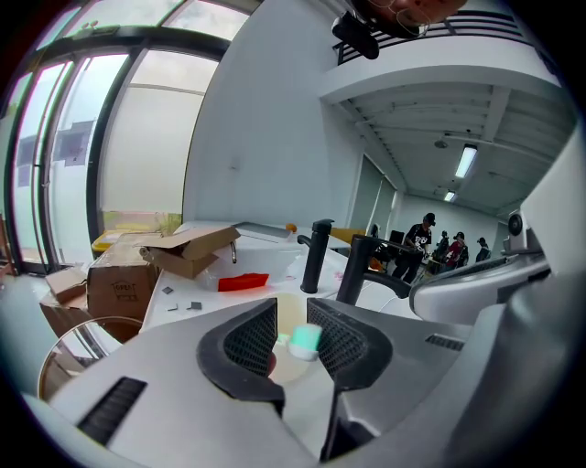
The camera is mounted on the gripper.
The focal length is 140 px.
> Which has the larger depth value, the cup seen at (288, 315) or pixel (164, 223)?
Pixel (164, 223)
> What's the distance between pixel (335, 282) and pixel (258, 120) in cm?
Approx. 143 centimeters
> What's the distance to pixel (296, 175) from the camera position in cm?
Approx. 148 centimeters
